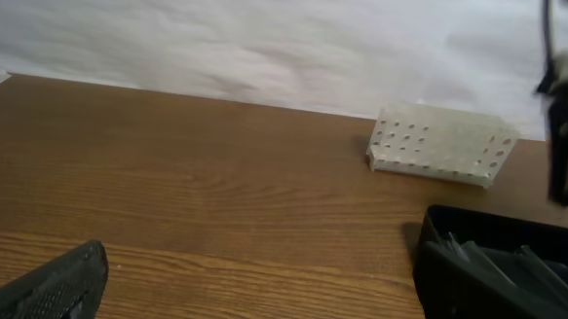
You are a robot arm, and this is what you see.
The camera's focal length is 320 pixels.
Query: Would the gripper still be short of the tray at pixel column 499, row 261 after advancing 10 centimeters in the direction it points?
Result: Yes.
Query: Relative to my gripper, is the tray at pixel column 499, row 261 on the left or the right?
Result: I'm going with right.
